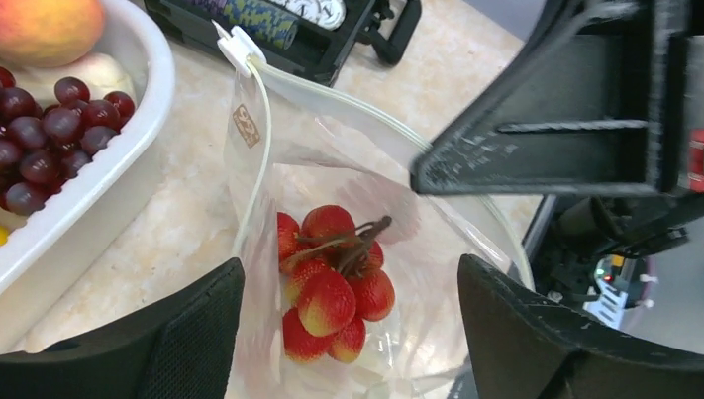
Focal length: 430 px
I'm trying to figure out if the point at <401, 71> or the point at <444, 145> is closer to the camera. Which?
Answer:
the point at <444, 145>
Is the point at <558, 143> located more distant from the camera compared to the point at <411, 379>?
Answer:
no
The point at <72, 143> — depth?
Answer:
26.4cm
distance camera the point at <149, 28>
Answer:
29.1cm
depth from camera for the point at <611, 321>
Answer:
45.1cm
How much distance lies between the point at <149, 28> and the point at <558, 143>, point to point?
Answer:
27.0cm
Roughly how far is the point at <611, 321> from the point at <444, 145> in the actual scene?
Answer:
41.2cm
